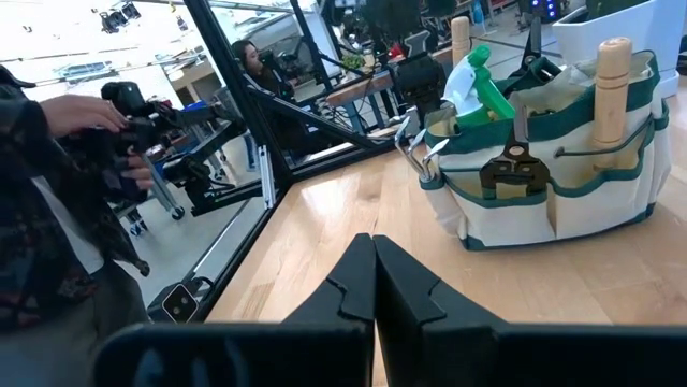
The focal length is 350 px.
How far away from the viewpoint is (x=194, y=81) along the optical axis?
4689 mm

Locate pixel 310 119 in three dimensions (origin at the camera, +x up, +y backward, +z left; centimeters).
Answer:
(15.4, -74.9, 6.8)

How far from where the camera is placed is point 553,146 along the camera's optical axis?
10.01 inches

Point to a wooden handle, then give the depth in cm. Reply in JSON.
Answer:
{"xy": [612, 74], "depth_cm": 22.5}

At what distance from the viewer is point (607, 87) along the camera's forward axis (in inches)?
9.09

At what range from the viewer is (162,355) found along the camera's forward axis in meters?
0.034

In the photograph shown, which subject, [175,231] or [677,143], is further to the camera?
[175,231]

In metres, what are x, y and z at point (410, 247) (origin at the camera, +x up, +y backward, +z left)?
(-0.066, -0.410, -0.081)

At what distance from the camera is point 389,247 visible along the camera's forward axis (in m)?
0.093

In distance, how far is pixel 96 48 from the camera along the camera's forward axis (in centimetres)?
422.0

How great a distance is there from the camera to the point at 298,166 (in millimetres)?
831

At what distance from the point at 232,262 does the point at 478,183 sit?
16.60 inches

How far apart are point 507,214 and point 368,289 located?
0.268 metres

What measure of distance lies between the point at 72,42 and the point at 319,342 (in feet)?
18.059

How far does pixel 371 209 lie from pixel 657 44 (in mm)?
430

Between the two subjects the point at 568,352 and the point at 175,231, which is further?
the point at 175,231

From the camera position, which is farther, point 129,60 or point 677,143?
point 129,60

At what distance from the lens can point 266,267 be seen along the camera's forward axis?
20.22 inches
